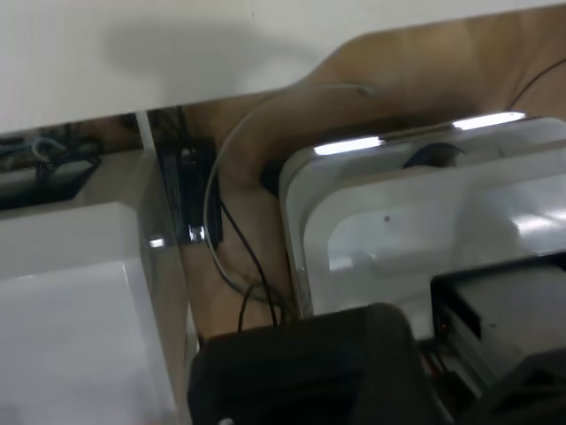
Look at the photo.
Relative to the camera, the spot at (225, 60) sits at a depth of 347 millimetres.
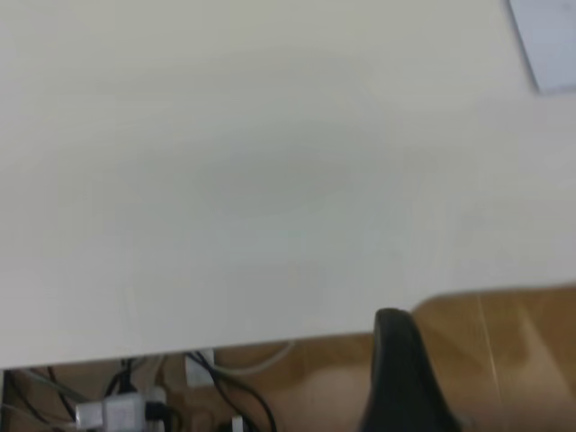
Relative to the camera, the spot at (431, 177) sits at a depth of 478 millimetres.
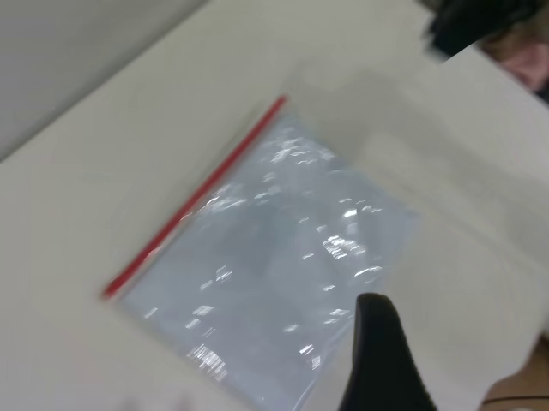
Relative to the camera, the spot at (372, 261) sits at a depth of 631 millimetres.
